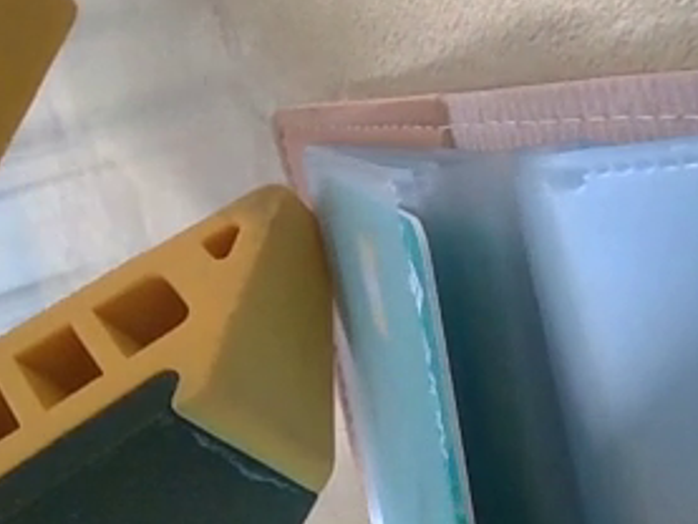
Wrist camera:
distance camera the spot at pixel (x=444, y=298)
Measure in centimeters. Around 10.2 cm.
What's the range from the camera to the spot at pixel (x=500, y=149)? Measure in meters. Around 0.096 m.
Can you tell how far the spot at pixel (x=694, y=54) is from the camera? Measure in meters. Around 0.072 m.
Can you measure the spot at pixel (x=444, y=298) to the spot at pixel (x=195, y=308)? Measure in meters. Around 0.039 m.
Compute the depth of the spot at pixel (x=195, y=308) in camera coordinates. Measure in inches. Around 5.1 in.
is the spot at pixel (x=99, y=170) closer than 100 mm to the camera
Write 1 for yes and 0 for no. 0
